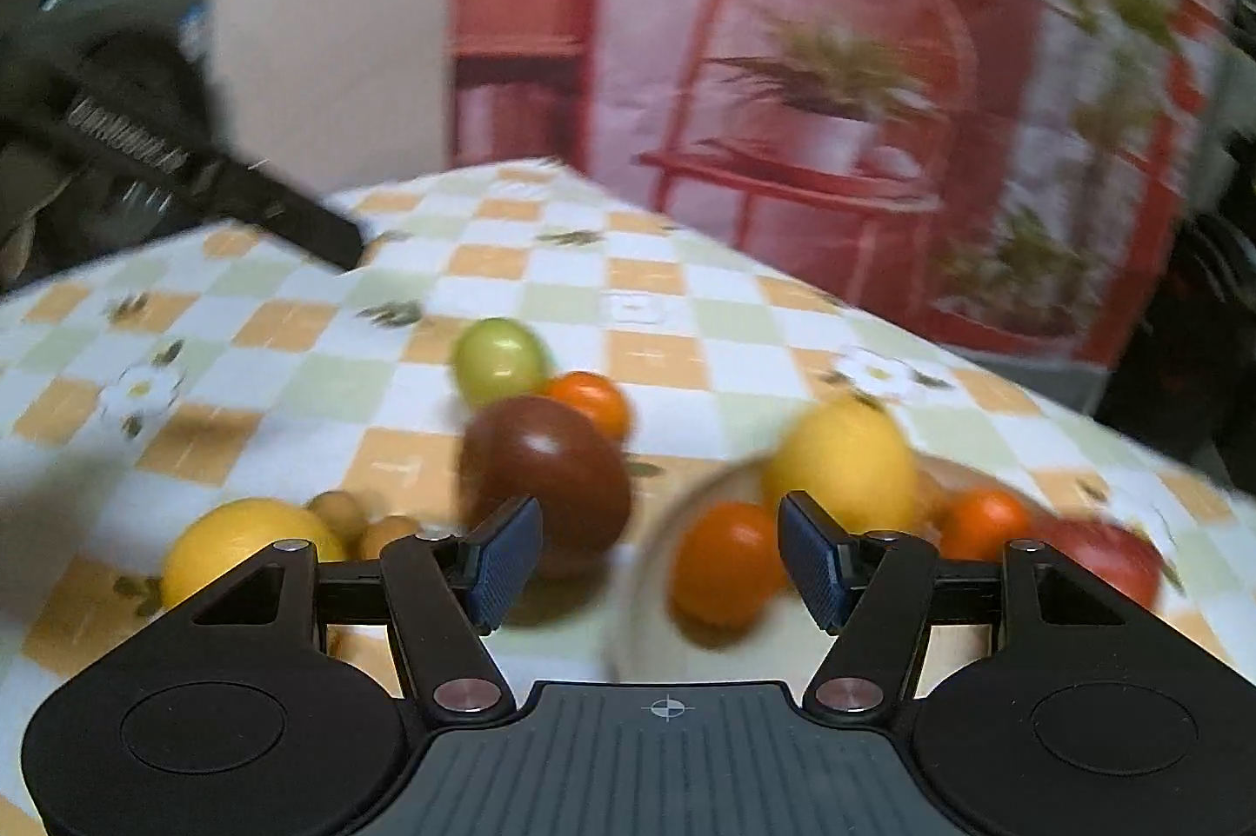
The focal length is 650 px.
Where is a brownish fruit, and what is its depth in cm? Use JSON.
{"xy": [527, 445], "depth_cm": 19.3}
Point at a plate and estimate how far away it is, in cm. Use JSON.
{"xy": [648, 649], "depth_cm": 17.8}
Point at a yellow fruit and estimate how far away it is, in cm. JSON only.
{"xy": [233, 532], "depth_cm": 14.4}
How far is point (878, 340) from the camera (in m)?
0.408
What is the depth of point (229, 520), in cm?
14.8
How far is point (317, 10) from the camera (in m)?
0.987
